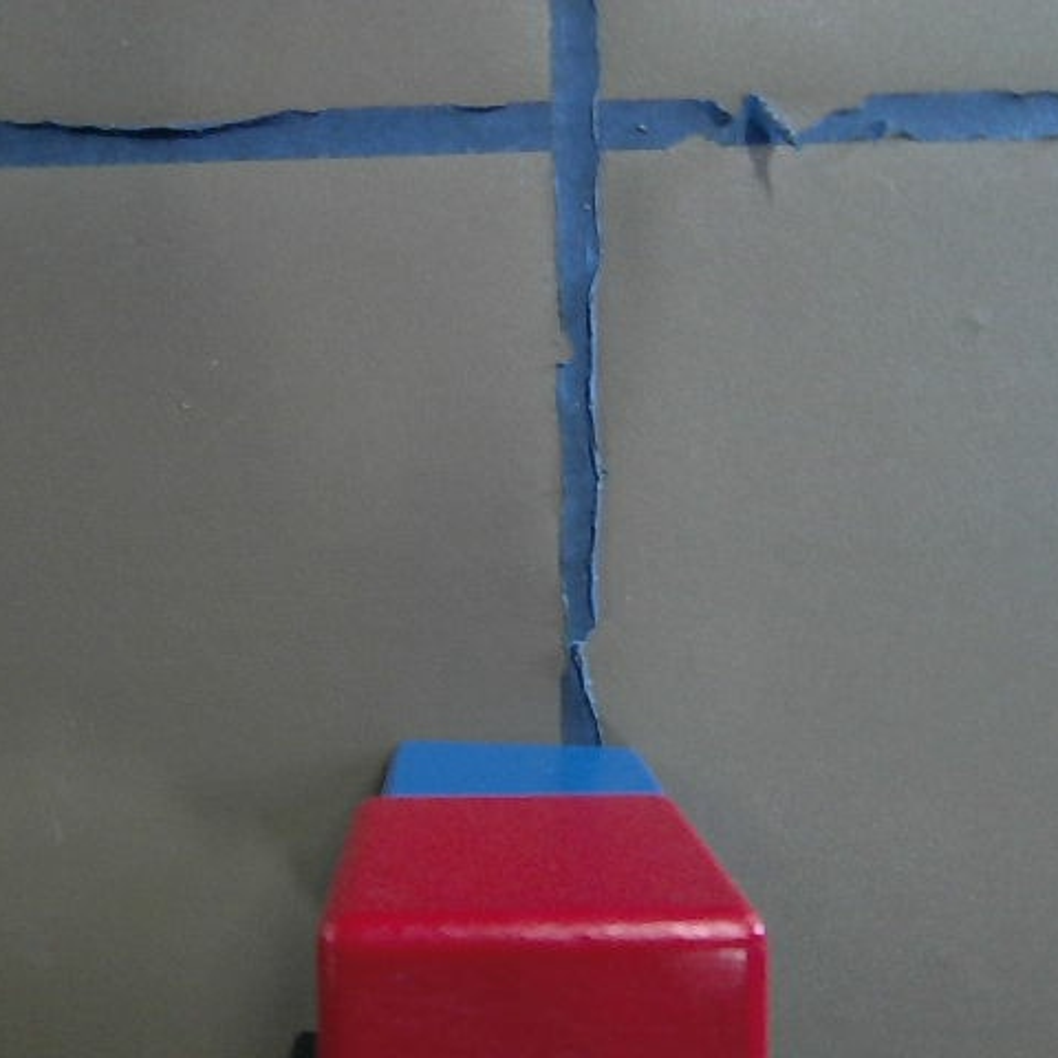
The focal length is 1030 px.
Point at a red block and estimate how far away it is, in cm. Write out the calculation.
Location: (501, 926)
Opposite edges: (322, 926), (761, 926)
Span in the image = 761 - 322 = 439 px
Real span ~ 5.9 cm
Distance from the camera = focal length * real span / span in the image = 1030 * 5.9 / 439 = 13.8 cm
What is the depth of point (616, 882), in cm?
14.8
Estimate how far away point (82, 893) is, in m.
0.22
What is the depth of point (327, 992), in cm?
13.8
